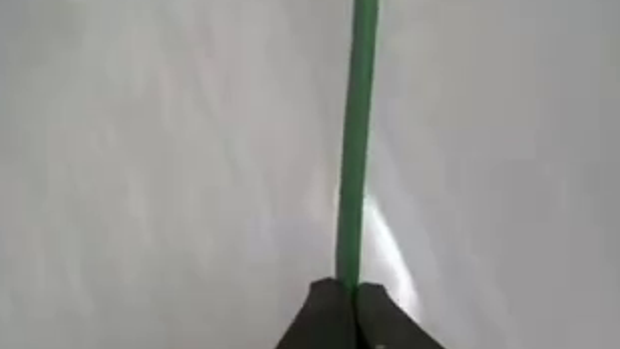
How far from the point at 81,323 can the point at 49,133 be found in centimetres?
6.3

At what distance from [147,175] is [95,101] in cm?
3.1

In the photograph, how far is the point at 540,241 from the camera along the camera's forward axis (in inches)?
7.96

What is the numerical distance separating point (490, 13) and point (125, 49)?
122 mm

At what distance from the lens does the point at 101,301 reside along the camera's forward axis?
19.9 cm

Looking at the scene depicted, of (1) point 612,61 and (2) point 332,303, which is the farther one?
(1) point 612,61

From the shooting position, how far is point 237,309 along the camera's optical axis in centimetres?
19.8

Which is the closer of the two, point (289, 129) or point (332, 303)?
point (332, 303)

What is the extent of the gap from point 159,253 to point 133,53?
68 millimetres

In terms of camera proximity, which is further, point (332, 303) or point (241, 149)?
point (241, 149)

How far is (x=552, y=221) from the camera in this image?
203 mm

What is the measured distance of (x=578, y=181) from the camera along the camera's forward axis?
206 mm

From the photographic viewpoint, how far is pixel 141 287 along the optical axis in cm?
20.0

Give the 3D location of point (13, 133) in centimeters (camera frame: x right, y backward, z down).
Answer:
(-9.8, -21.2, -1.3)

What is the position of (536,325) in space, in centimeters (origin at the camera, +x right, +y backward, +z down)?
(6.8, -19.7, 4.6)

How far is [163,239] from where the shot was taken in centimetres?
20.4

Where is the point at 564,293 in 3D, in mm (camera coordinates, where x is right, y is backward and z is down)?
(77, -199, 37)

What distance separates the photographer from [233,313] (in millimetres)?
198

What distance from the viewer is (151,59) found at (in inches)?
8.55

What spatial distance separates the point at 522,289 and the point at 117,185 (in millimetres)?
131

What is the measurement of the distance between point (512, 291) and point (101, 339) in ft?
0.418
